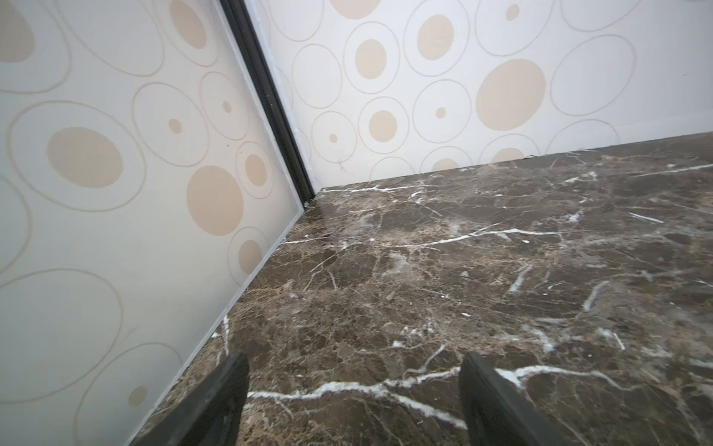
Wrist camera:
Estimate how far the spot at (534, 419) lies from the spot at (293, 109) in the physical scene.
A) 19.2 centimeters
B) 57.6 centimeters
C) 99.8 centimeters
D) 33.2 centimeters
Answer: B
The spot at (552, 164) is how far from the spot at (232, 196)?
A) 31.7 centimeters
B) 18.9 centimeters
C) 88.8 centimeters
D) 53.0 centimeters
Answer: D
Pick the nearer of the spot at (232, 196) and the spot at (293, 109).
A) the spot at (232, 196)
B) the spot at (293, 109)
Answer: A
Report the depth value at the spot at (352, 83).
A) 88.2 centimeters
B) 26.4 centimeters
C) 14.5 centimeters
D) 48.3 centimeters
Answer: D
